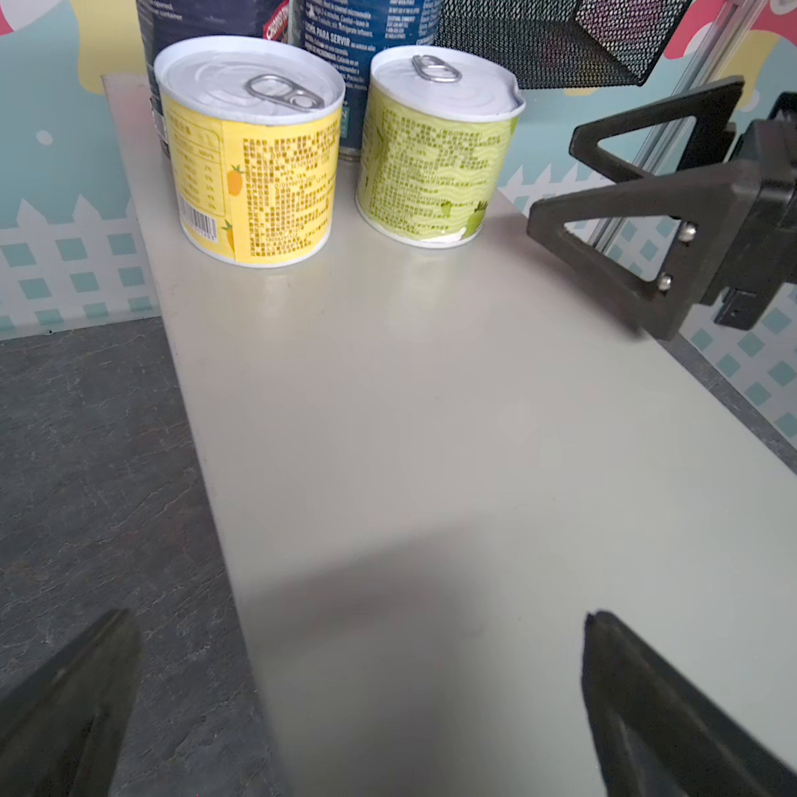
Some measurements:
grip width for the short yellow can near <252, 95>: 6.8 centimeters
sensor-to-short yellow can near <252, 95> distance: 17.4 centimeters
